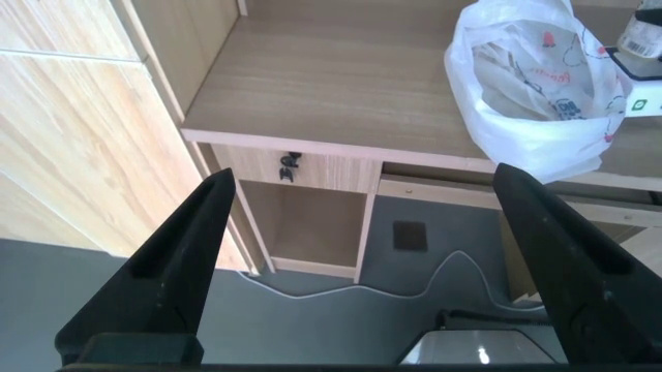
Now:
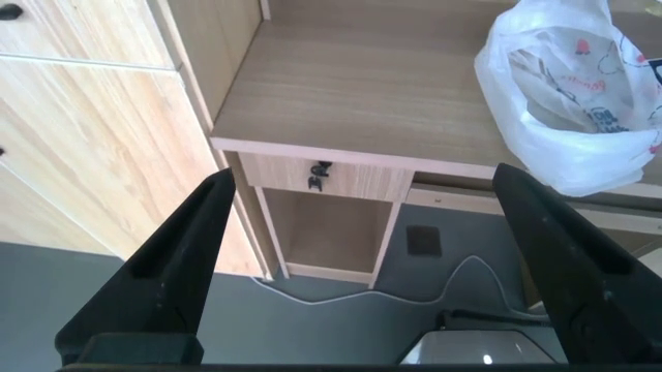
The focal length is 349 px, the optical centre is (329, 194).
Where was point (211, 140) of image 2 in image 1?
[182, 131]
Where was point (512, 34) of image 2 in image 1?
[480, 27]
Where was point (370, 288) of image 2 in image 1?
[356, 283]
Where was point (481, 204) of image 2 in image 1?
[451, 194]
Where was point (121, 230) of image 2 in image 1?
[105, 224]
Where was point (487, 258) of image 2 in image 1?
[472, 253]
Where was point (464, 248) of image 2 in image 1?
[450, 243]
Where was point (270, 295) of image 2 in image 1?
[257, 289]
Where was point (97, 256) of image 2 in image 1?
[85, 251]
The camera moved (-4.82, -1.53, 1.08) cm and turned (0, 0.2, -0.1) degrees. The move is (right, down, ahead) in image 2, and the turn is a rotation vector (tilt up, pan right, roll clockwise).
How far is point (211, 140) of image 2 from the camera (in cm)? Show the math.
In image 1: (182, 131)
Lens distortion: small
With the camera's turn undone = (182, 131) rotated by (0, -0.2, 0.1) degrees = (181, 131)
Shift in x = 181 - 211 = -30 px
Pixels from centre = 181 - 329 = -148 px
Depth = (focal length * move right - pixels from centre * move ahead) / shift = (349 * (-4.82) - (-148) * 1.08) / (-30) = (-1682.18 - (-159.84)) / (-30) = -1522.34 / (-30) = 50.7 cm
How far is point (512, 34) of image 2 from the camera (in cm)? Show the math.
In image 1: (480, 27)
Lens distortion: small
With the camera's turn undone = (480, 27) rotated by (0, -0.2, 0.1) degrees = (479, 28)
Shift in x = 479 - 512 = -33 px
Pixels from centre = 479 - 329 = 150 px
Depth = (focal length * move right - pixels from centre * move ahead) / shift = (349 * (-4.82) - 150 * 1.08) / (-33) = (-1682.18 - 162) / (-33) = -1844.18 / (-33) = 55.9 cm
